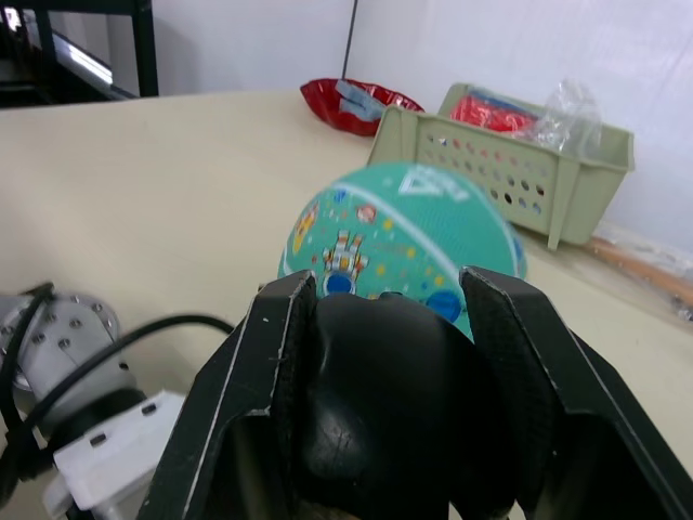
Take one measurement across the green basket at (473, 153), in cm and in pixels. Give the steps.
True size: about 28.8 cm
Edges: (380, 124), (612, 197)
Size in the image = sqrt((612 - 380)^2 + (197 - 124)^2) = 243 px
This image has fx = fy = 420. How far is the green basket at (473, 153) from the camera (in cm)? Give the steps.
Depth = focal length * true size / size in the image = 420 * 28.8 / 243 = 49.8 cm
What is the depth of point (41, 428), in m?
0.20
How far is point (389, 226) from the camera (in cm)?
23.3
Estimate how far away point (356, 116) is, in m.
0.71
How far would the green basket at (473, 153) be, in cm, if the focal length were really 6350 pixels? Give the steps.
Depth = focal length * true size / size in the image = 6350 * 28.8 / 243 = 752.6 cm
